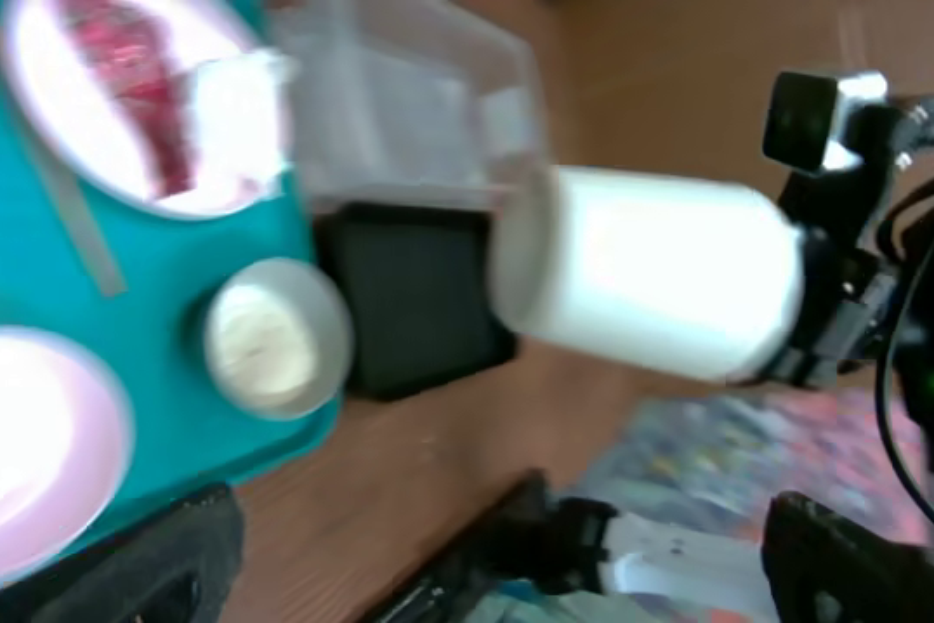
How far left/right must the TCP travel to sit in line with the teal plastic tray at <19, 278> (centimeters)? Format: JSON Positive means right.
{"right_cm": -28.3}
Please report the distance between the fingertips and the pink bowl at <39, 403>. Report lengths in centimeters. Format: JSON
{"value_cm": 33.6}
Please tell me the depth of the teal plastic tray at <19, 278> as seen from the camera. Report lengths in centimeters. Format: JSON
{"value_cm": 32.6}
